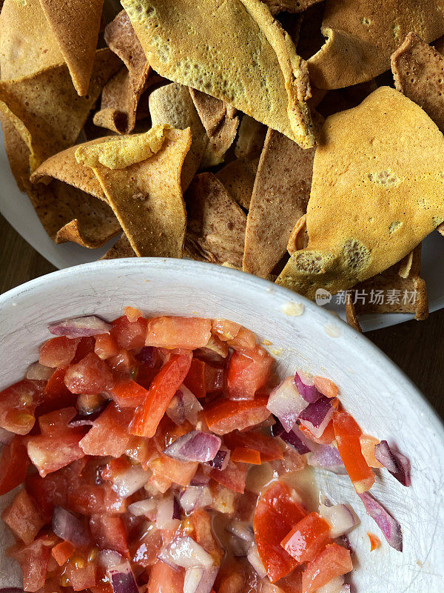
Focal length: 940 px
Prompt: distance camera the red onion piece at (80, 327)
Answer in centimeters. Format: JSON
Response: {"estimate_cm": 31.9}

Prompt: Can you estimate how far the whole wheat chip at (276, 202) is from the red onion piece at (80, 327)? Answer in centimeters. Format: JSON
Response: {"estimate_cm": 8.9}

Prompt: In three-dimensional space, how far apart are the diced tomato at (276, 528) and the baked pita chip at (143, 186)? Answer in centimeters. Format: JSON
Response: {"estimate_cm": 13.8}

Prompt: Need depth of the diced tomato at (276, 528) from the camera. Answer in centimeters. Format: JSON
Response: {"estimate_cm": 35.5}

Prompt: How far from the camera would you say the baked pita chip at (143, 186) is? Answer in centimeters. Format: JSON
Response: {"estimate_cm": 34.6}

Prompt: Please tell me the depth of the whole wheat chip at (276, 202) as seen from the camera. Answer in centimeters. Format: JSON
Response: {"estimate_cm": 35.2}

Prompt: Depth of point (347, 193) from the viewer? Answer in centimeters. Format: JSON
Response: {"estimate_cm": 34.0}

